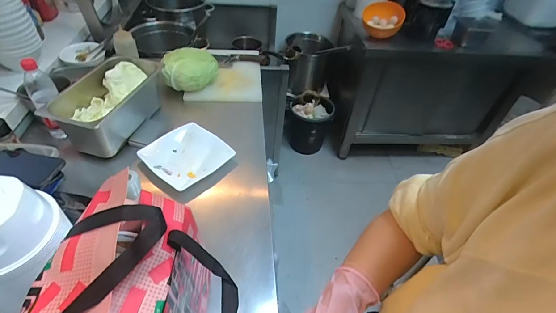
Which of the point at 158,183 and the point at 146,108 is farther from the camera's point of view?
the point at 146,108

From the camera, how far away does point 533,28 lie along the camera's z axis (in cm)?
218.9

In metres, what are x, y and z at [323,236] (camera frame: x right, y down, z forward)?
(0.263, 0.458, 1.819)

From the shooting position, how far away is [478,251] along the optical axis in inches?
9.48

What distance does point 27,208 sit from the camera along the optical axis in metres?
0.497

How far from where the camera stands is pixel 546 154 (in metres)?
0.207

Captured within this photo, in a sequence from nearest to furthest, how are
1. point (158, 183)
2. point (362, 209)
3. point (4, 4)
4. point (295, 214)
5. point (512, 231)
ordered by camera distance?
point (512, 231) → point (158, 183) → point (4, 4) → point (295, 214) → point (362, 209)

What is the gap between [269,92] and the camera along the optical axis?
156.1cm

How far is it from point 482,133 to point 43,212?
2.395m

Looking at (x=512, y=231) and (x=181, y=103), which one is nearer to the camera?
(x=512, y=231)

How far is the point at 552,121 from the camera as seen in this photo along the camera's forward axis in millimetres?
210

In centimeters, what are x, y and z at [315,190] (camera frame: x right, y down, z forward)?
(22.8, 20.6, 193.8)

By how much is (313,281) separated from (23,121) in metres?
1.333

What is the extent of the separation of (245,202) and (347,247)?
68.9 cm

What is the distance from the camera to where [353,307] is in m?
0.335

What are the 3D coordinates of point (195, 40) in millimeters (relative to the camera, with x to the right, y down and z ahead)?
(-432, -607, 1659)

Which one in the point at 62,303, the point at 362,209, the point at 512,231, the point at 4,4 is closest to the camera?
the point at 512,231

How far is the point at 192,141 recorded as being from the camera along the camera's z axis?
0.933m

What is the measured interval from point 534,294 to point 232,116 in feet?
3.541

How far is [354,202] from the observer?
1.996 m

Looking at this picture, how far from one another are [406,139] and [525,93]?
2.792 ft

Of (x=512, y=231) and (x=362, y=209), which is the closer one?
(x=512, y=231)

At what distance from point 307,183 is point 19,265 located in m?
1.574
